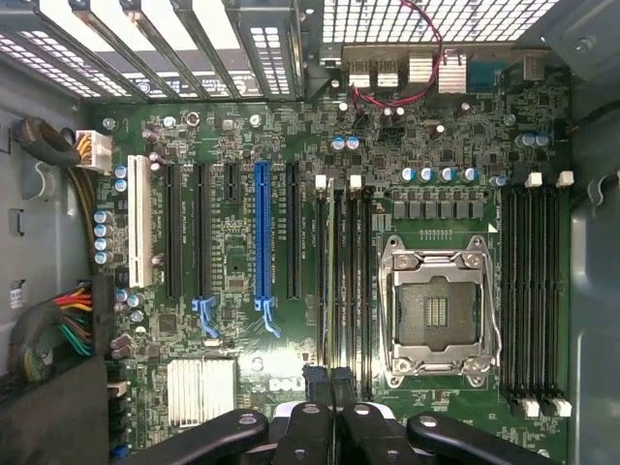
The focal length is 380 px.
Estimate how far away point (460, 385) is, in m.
0.26
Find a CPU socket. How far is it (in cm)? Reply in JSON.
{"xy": [438, 322], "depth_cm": 25.8}
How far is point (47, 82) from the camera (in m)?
0.22
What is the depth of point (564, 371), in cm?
26.0
